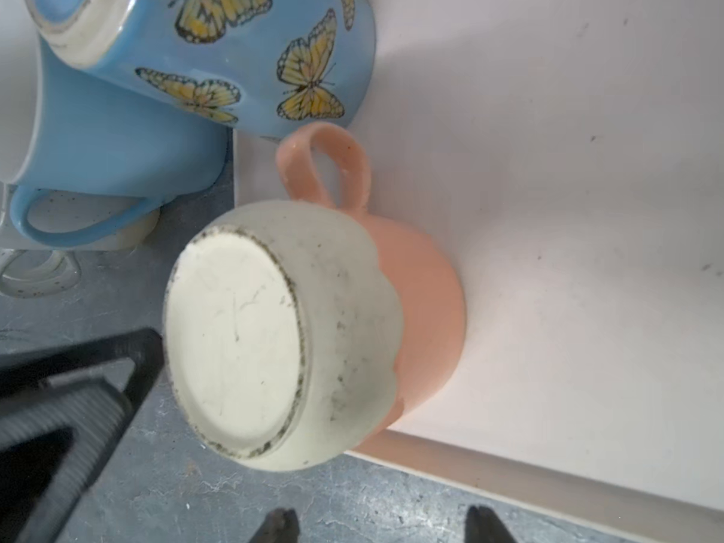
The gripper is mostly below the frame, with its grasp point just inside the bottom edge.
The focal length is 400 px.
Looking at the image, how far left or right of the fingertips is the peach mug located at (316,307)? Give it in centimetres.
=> left by 1.7 cm
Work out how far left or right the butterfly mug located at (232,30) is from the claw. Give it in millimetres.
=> left by 49 mm
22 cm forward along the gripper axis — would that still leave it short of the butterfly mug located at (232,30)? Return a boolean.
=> false
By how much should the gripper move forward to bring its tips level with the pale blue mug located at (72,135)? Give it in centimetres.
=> 13.7 cm
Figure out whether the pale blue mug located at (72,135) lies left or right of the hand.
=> left
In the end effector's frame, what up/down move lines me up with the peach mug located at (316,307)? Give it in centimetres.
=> up by 3.5 cm
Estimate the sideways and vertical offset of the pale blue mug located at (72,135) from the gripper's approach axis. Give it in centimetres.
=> left by 13.9 cm, up by 6.8 cm
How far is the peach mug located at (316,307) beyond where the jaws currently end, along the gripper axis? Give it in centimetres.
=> 3.9 cm
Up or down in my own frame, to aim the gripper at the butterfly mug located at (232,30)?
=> up
